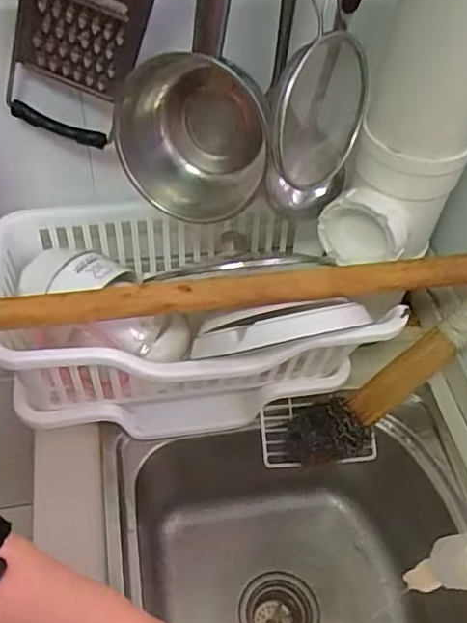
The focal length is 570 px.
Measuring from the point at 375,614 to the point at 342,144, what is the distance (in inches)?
24.44

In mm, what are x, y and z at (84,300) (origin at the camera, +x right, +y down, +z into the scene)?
(-145, -9, 553)

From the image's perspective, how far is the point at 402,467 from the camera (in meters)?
0.825

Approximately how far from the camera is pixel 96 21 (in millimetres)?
542

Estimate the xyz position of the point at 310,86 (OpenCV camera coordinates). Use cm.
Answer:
(7.3, -21.4, 56.4)

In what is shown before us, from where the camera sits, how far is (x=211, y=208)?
1.979ft

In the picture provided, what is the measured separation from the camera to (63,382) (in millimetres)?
687

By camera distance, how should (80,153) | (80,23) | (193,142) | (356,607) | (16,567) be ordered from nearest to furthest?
(16,567), (80,23), (193,142), (80,153), (356,607)

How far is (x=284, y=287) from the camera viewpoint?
0.572 meters

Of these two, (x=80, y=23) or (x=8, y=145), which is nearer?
(x=80, y=23)

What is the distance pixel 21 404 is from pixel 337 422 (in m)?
0.363

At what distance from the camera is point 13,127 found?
65.1 cm

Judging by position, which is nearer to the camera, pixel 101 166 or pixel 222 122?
pixel 222 122

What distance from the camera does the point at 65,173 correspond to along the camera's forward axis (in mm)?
708

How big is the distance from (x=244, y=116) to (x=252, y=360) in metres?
0.242

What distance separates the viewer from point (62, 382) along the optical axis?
68.4 cm

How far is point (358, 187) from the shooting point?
61.6 centimetres

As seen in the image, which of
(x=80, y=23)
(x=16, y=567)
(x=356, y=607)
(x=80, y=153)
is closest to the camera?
(x=16, y=567)

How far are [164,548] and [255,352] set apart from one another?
15.52 inches

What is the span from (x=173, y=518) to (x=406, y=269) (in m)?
0.491

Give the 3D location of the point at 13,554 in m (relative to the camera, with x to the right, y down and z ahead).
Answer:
(-0.129, 0.143, 0.324)

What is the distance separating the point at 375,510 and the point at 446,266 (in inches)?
16.64

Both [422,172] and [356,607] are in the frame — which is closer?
[422,172]
